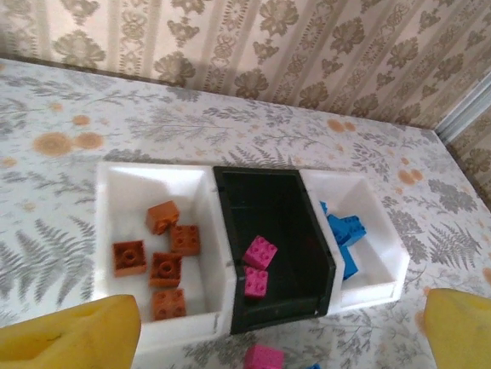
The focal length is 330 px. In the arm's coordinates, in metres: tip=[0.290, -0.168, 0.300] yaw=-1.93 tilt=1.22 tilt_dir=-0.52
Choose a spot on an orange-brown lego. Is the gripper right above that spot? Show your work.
Orange-brown lego: at (129, 256)
Where the gripper would land: below the image
Error right in the image: about -0.061 m
Error up in the image: about 0.143 m
Image right, in the arm's axes = (cos(yaw), sin(yaw)) = (cos(-1.93), sin(-1.93)) = (-0.352, -0.936)
Image up, in the arm's axes = (-sin(yaw), cos(yaw)) = (0.936, -0.352)
Move = error right * image right + error up * image up = -0.061 * (-0.352, -0.936) + 0.143 * (0.936, -0.352) = (0.155, 0.007) m
Goal = tip + move = (0.290, -0.168) + (0.155, 0.007) = (0.445, -0.161) m
Length of the move = sqrt(0.155^2 + 0.007^2) = 0.155 m
Lined up (within 0.02 m)? 0.155 >= 0.02, so no
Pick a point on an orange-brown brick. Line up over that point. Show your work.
Orange-brown brick: at (165, 275)
Where the gripper would land: below the image
Error right in the image: about -0.021 m
Error up in the image: about 0.129 m
Image right, in the arm's axes = (cos(yaw), sin(yaw)) = (cos(-1.93), sin(-1.93)) = (-0.352, -0.936)
Image up, in the arm's axes = (-sin(yaw), cos(yaw)) = (0.936, -0.352)
Move = error right * image right + error up * image up = -0.021 * (-0.352, -0.936) + 0.129 * (0.936, -0.352) = (0.128, -0.026) m
Goal = tip + move = (0.290, -0.168) + (0.128, -0.026) = (0.418, -0.194) m
Length of the move = sqrt(0.128^2 + (-0.026)^2) = 0.131 m
Already lined up (within 0.02 m)? 0.131 >= 0.02, so no
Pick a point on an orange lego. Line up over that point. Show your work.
Orange lego: at (184, 238)
Where the gripper would land: below the image
Error right in the image: about -0.011 m
Error up in the image: about 0.176 m
Image right, in the arm's axes = (cos(yaw), sin(yaw)) = (cos(-1.93), sin(-1.93)) = (-0.352, -0.936)
Image up, in the arm's axes = (-sin(yaw), cos(yaw)) = (0.936, -0.352)
Move = error right * image right + error up * image up = -0.011 * (-0.352, -0.936) + 0.176 * (0.936, -0.352) = (0.169, -0.052) m
Goal = tip + move = (0.290, -0.168) + (0.169, -0.052) = (0.459, -0.220) m
Length of the move = sqrt(0.169^2 + (-0.052)^2) = 0.177 m
Already lined up (within 0.02 m)? 0.177 >= 0.02, so no
